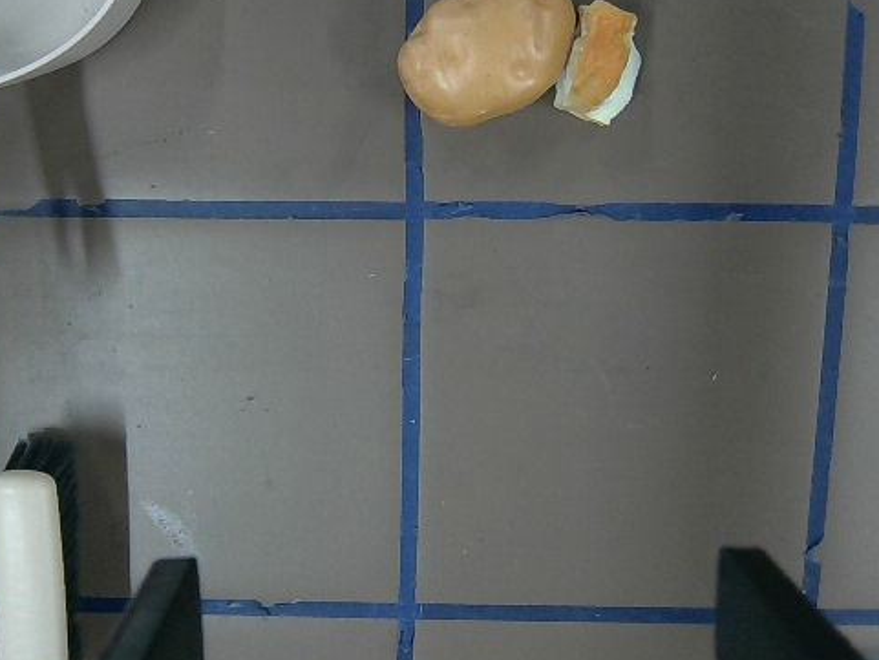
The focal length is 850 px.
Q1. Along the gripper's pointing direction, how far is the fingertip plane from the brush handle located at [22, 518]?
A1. ~276 mm

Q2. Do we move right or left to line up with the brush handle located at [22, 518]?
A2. left

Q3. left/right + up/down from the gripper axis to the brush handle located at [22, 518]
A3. 205 mm left, 106 mm down

